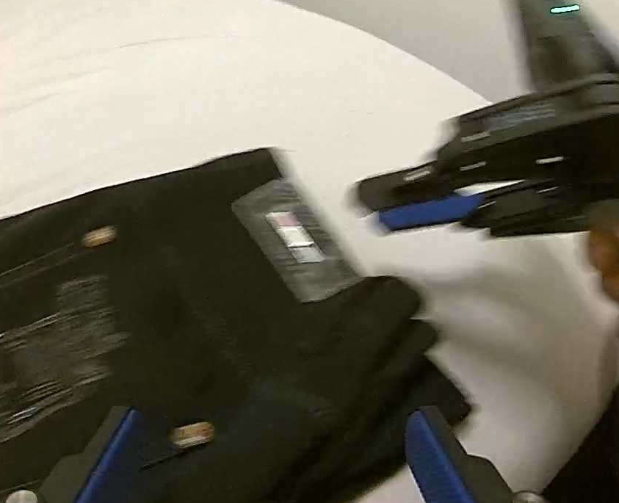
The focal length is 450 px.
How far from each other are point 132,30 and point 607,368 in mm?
712

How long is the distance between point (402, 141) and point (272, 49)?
9.96 inches

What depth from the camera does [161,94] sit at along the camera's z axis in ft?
1.44

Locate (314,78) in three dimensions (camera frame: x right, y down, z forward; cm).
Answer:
(0.8, -19.5, 48.3)

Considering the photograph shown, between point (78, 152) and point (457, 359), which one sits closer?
point (457, 359)

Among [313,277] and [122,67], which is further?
[122,67]

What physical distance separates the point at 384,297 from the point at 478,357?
0.210 ft

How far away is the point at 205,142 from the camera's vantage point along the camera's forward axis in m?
0.37

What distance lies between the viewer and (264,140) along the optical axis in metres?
0.38

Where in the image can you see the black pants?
[156,341]

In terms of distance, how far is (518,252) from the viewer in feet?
0.97

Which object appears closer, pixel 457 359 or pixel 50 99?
pixel 457 359

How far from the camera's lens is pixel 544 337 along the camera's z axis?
9.59 inches

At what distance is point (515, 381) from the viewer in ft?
0.72

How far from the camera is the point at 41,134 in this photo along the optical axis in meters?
0.38

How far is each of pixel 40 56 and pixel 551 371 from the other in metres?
0.70

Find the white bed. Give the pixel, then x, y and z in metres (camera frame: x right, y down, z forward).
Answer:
(98,76), at (-0.248, -0.215, 0.470)

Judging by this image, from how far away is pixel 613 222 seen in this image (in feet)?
0.54

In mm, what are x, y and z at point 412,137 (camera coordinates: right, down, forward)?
(96, -106, 403)
